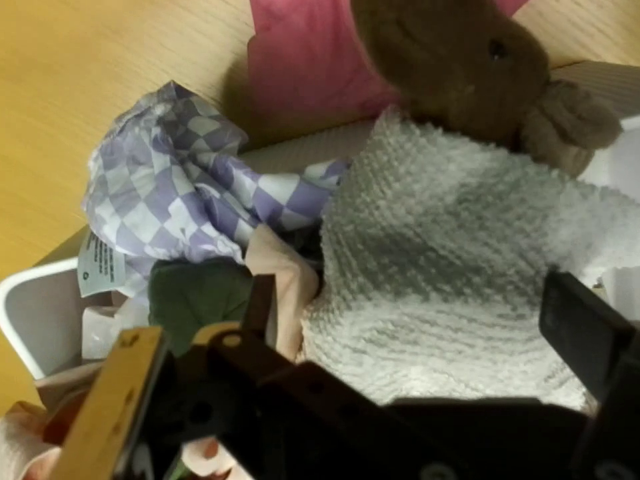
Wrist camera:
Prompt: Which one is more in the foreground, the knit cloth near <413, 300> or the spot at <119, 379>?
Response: The spot at <119, 379>

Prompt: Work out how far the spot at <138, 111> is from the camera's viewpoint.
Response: 24.2cm

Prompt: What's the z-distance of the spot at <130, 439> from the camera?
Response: 8.2cm

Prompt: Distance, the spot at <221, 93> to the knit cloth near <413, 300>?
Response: 25.4cm

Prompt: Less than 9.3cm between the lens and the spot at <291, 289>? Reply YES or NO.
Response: NO

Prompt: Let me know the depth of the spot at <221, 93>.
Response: 35.2cm

